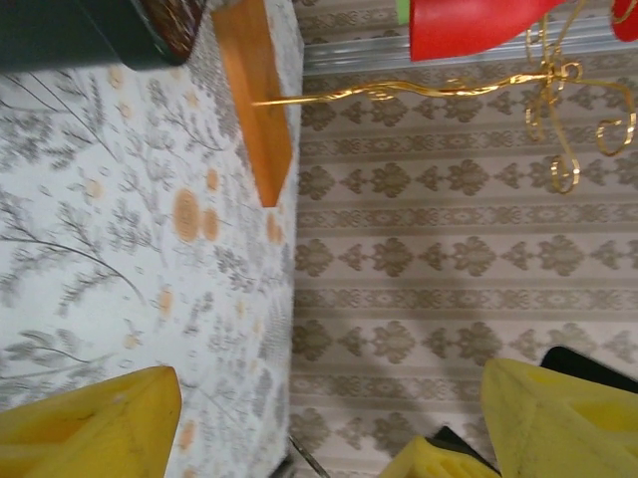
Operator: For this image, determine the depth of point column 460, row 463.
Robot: 127 millimeters.
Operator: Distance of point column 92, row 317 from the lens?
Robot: 195 millimeters.
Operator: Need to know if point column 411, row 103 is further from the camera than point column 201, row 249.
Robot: Yes.
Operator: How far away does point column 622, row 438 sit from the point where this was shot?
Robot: 60 millimeters.
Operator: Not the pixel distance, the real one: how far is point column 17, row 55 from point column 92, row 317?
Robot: 126 millimeters.
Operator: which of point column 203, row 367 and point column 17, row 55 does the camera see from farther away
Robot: Point column 203, row 367.
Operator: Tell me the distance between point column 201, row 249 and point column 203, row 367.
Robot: 96 millimeters.
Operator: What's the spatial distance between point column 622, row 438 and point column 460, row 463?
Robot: 79 millimeters.
